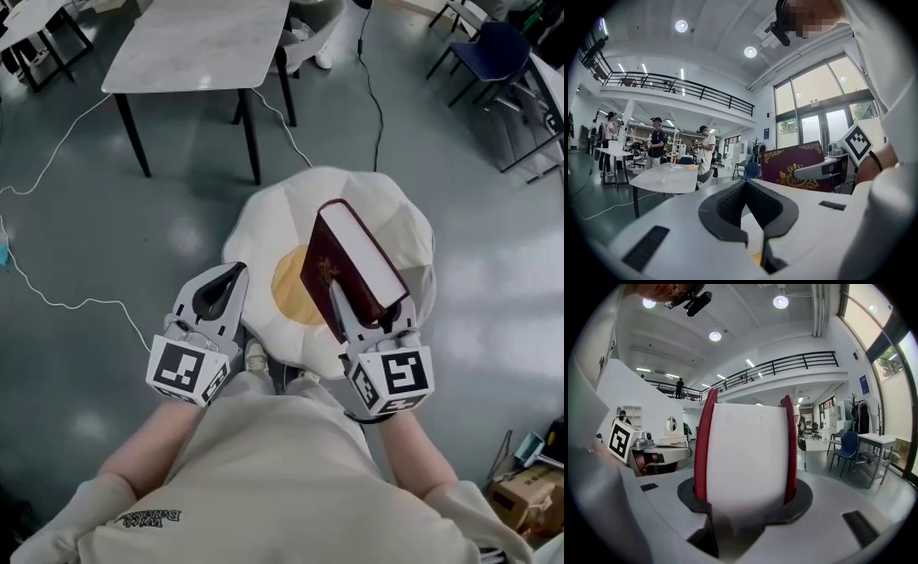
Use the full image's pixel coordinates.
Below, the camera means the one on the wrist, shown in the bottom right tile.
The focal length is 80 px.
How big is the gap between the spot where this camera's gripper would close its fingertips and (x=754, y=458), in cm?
2.1

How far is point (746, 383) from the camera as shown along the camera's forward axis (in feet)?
11.934

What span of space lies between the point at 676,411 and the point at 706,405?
4117mm

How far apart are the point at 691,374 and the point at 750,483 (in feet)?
30.071

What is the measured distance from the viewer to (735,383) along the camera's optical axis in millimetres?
4020

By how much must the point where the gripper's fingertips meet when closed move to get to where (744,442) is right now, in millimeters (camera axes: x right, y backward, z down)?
(8, -4, -27)

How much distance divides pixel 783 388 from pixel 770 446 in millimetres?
3385

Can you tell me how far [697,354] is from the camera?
168.69 inches

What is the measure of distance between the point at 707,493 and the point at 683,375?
956.0cm

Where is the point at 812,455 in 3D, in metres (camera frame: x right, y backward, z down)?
(2.155, -2.065, 1.036)

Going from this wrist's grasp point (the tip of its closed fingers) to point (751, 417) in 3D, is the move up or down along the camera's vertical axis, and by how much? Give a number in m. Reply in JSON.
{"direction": "up", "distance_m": 0.061}

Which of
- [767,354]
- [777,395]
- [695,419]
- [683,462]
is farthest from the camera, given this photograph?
[695,419]

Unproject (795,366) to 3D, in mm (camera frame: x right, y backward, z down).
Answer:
(1967, -2532, -2188)

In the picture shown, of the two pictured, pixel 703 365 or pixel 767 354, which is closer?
pixel 767 354

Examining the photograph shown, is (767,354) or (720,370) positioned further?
(720,370)

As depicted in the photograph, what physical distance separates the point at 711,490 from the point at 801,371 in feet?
11.277

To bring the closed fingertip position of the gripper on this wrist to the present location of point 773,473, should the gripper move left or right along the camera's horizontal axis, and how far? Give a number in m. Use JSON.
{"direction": "right", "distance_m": 0.048}

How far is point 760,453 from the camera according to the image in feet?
0.356

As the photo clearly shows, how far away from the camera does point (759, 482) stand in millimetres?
100

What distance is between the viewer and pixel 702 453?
10.3 centimetres

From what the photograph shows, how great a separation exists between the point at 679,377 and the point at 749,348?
6996 millimetres

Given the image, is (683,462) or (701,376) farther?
(701,376)

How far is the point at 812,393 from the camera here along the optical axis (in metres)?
3.822

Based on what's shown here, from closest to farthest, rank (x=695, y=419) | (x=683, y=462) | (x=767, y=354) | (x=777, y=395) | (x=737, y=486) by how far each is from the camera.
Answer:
1. (x=737, y=486)
2. (x=683, y=462)
3. (x=767, y=354)
4. (x=777, y=395)
5. (x=695, y=419)

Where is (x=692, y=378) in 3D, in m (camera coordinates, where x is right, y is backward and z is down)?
(-4.661, -6.223, -4.071)

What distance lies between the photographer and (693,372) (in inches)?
236.60

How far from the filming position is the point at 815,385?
2.333 m
